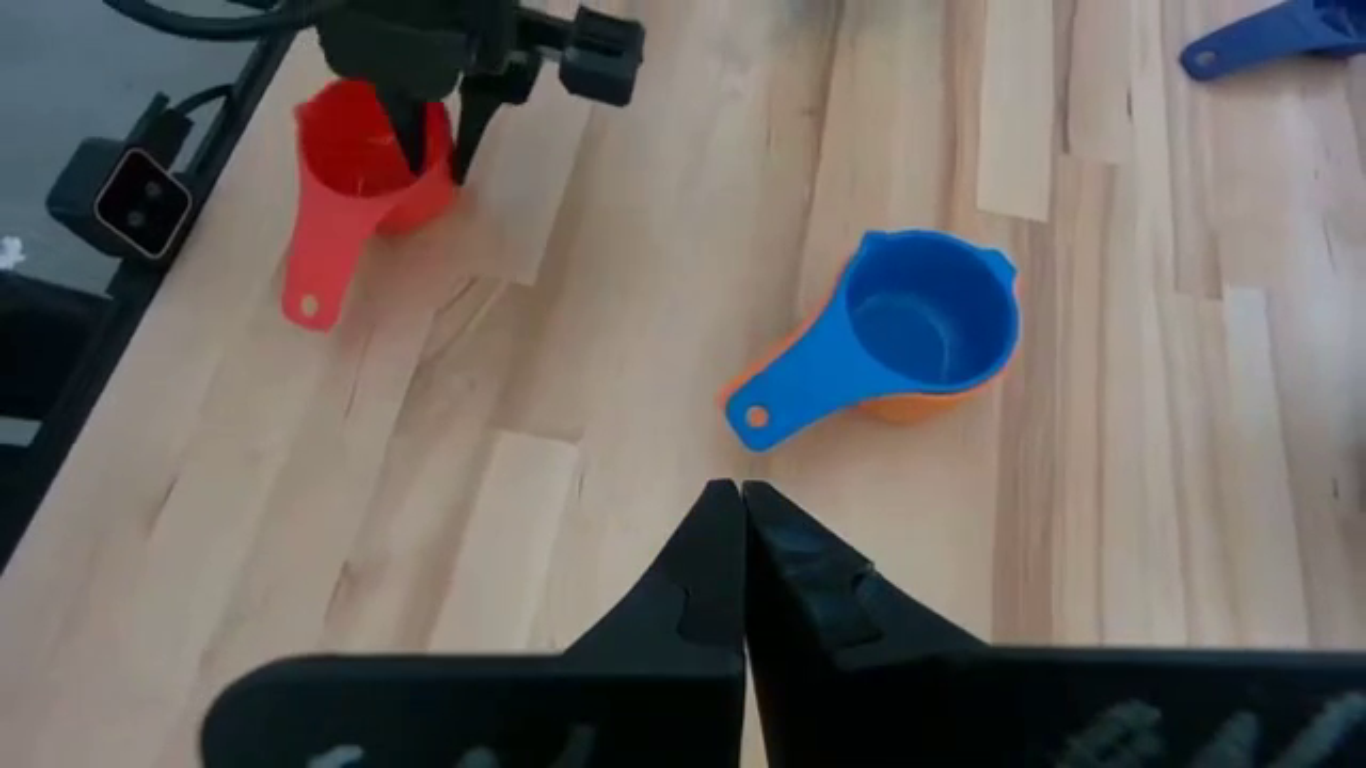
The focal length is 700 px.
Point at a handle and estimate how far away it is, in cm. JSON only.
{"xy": [1307, 33], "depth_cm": 42.4}
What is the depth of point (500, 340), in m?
0.359
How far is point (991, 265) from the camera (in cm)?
31.0
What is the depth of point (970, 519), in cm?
33.1
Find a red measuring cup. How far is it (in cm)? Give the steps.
Pixel: (391, 199)
Opposite edges: (299, 202), (440, 212)
Size in the image = sqrt((440 - 299)^2 + (212 - 202)^2) = 141 px
Actual size: about 7.0 cm
Distance = focal length * actual size / size in the image = 700 * 7.0 / 141 = 34.8 cm
